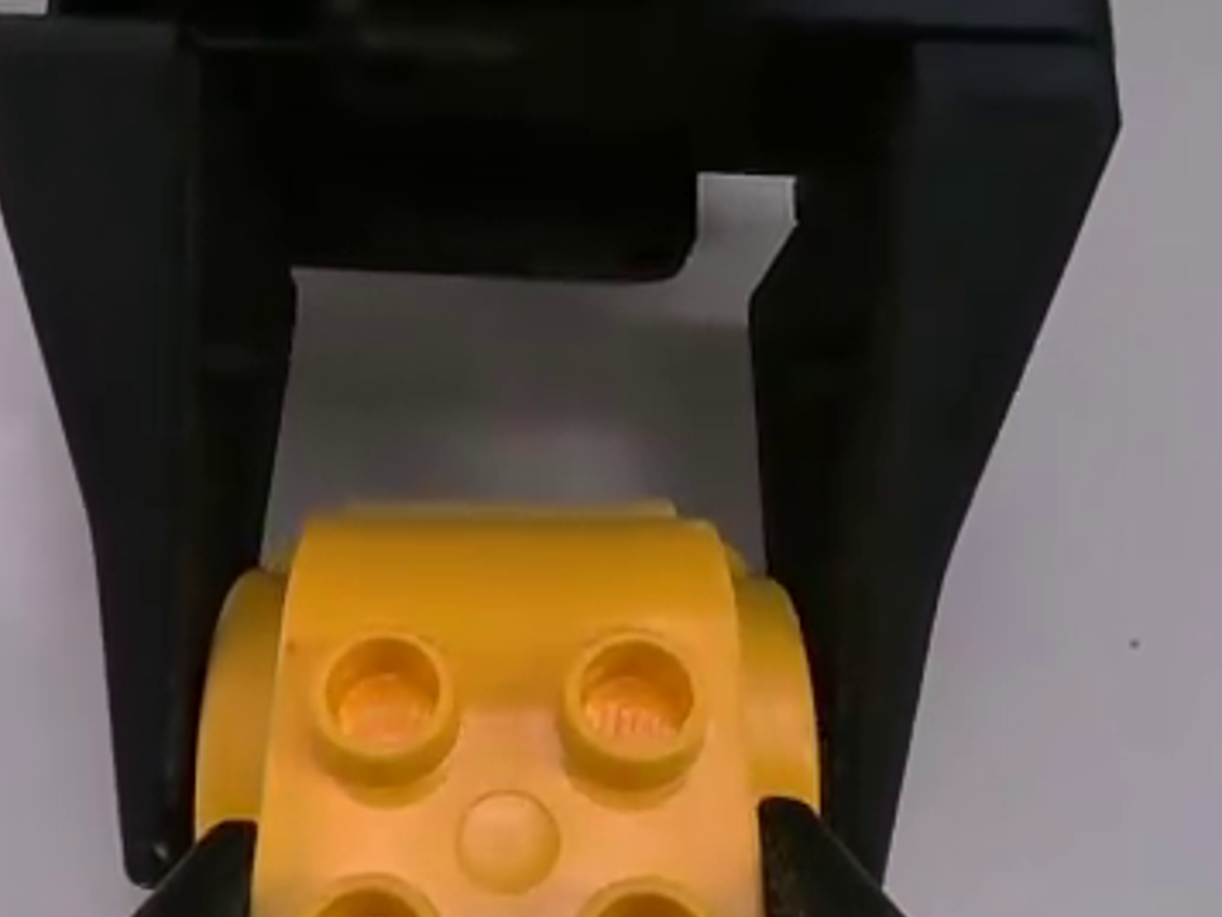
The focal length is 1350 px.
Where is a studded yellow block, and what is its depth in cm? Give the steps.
Position in the image: (496, 733)
Edge pixels: (255, 863), (756, 863)
Span in pixels = 756 - 255 = 501 px
Actual span ~ 3.1 cm
Distance = focal length * actual span / span in pixels = 1350 * 3.1 / 501 = 8.4 cm
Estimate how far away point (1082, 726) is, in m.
0.151
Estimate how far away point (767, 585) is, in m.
0.102
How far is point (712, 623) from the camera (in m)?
0.093
